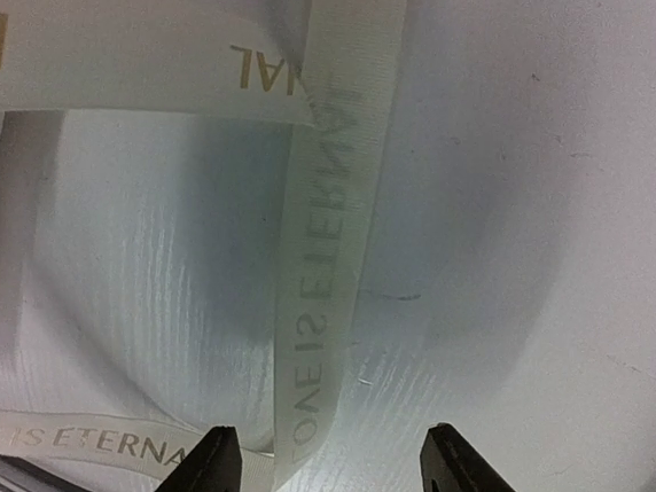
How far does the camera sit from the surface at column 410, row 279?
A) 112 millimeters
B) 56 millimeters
A
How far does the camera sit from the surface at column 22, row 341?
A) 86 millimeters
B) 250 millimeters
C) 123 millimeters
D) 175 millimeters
C
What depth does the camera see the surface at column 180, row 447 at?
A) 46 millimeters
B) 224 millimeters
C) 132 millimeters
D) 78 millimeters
C
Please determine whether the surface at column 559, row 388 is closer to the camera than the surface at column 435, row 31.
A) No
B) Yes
A
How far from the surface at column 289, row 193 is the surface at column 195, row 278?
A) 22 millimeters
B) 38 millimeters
B
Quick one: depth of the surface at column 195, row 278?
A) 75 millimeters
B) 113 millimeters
B
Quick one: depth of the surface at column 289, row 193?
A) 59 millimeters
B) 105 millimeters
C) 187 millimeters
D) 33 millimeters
B
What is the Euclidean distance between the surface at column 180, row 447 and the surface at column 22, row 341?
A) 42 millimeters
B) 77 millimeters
B
